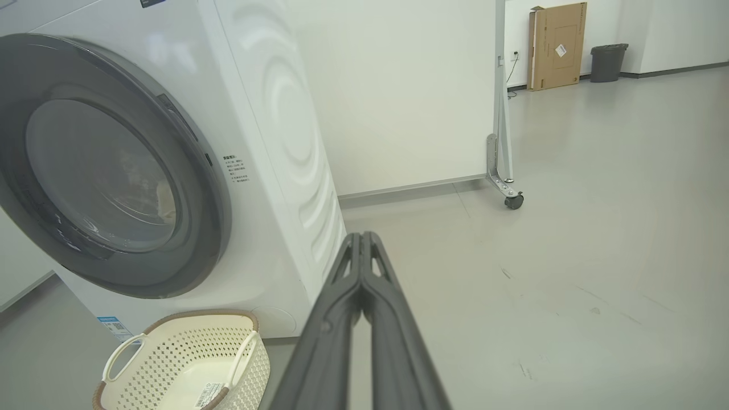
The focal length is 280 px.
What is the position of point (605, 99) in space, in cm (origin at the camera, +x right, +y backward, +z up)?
(187.7, -210.3, 80.7)

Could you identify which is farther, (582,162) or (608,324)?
(582,162)

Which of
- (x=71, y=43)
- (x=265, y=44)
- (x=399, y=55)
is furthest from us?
(x=399, y=55)

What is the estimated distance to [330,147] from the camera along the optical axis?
3.591ft

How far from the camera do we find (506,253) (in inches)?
32.17

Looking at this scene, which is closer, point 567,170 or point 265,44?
point 265,44

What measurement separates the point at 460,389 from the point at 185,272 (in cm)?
55.7

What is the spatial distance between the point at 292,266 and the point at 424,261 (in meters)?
0.448

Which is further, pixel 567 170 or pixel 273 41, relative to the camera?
pixel 567 170

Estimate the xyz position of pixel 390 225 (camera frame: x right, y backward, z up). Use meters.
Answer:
(0.108, -1.073, -0.085)

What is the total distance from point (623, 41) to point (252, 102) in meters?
3.883

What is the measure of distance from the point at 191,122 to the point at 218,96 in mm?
62

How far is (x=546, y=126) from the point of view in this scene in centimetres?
176.1

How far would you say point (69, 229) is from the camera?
545 mm

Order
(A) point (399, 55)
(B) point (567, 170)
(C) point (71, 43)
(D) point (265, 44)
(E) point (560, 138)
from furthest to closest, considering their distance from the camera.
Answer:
(E) point (560, 138) > (B) point (567, 170) > (A) point (399, 55) > (D) point (265, 44) > (C) point (71, 43)

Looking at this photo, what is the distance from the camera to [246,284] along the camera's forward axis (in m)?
0.584

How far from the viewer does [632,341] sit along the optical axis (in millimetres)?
523

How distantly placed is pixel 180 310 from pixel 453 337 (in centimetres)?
62.3

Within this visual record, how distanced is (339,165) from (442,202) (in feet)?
1.458

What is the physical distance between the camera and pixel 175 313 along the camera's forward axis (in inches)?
25.48

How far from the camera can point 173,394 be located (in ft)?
2.009

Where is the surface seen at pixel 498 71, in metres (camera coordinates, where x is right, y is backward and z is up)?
(0.482, -0.985, 0.468)

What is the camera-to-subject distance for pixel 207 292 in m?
0.607
